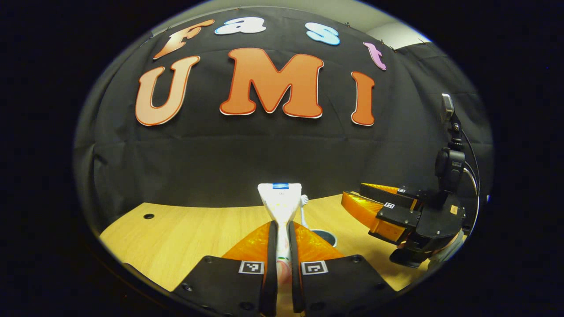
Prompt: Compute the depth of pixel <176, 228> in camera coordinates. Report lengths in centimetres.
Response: That's 32.9 cm.

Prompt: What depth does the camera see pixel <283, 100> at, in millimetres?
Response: It's about 467 mm away.

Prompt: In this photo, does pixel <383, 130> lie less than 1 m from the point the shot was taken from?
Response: yes

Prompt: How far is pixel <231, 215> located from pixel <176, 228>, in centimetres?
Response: They're about 23.2 cm apart.

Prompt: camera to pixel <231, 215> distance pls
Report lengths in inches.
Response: 19.2 in.

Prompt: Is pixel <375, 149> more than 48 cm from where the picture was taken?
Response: yes

